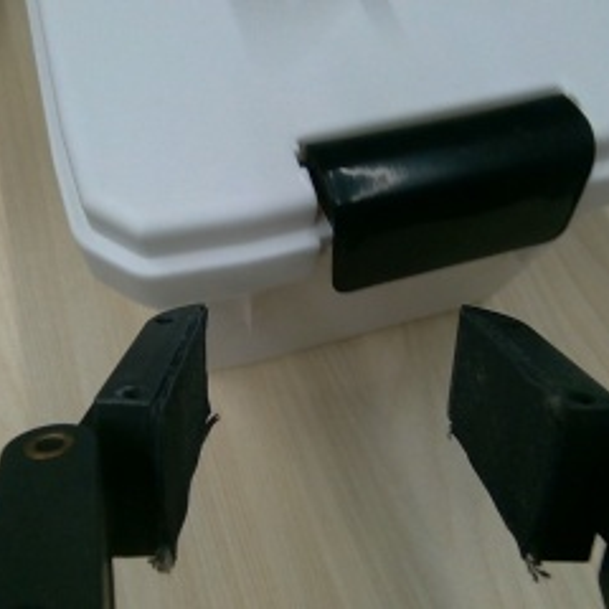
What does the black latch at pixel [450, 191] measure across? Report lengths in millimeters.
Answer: 38 mm
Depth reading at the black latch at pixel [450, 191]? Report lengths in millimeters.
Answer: 128 mm
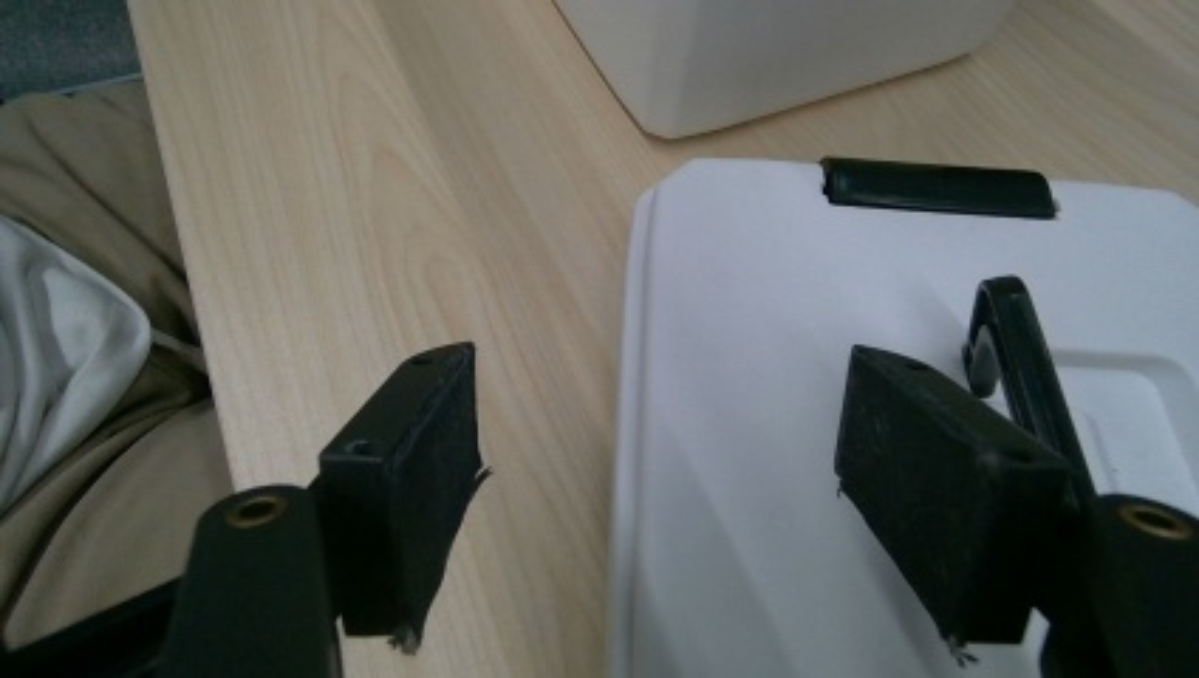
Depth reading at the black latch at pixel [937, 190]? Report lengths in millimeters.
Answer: 179 mm
